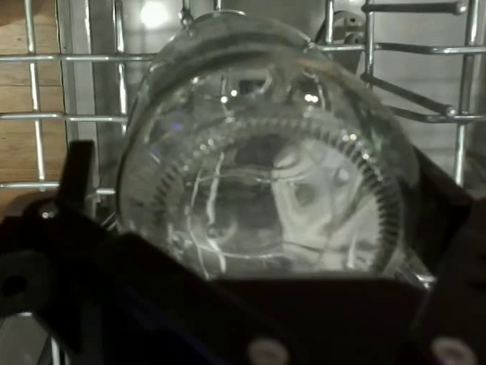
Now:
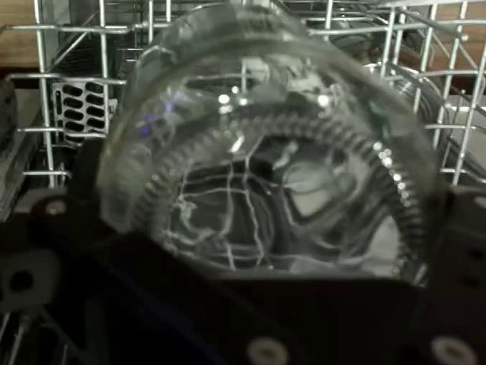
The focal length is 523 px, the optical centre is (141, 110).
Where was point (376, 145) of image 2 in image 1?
moved
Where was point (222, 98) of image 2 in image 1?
moved
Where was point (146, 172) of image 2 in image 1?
moved
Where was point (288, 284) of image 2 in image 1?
on the gripper
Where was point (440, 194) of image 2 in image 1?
on the gripper
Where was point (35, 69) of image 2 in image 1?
hidden
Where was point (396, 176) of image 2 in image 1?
moved
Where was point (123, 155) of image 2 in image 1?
moved
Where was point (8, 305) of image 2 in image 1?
on the gripper
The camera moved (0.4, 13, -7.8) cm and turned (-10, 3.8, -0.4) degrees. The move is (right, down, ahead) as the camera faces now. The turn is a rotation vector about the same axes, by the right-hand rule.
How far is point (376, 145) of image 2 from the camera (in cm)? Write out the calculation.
Match in image 1: it moved, so can't triangulate
Depth by eye ≈ 11.4 cm
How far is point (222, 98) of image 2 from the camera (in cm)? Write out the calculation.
Match in image 1: it moved, so can't triangulate
Depth by eye ≈ 11.7 cm
